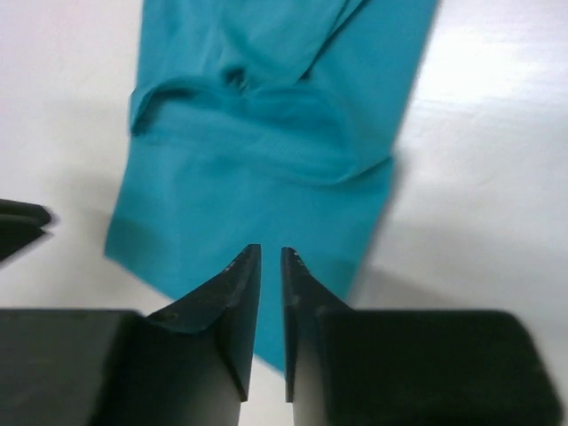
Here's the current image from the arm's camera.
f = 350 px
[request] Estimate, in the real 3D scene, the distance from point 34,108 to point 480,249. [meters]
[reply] about 0.451 m
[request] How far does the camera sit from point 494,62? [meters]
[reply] about 0.179 m
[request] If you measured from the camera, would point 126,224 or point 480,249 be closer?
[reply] point 480,249
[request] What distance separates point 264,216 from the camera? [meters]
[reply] about 0.254 m
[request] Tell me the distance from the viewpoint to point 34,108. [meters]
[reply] about 0.379 m
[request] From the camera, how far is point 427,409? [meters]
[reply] about 0.029 m
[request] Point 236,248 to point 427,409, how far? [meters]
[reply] about 0.245 m
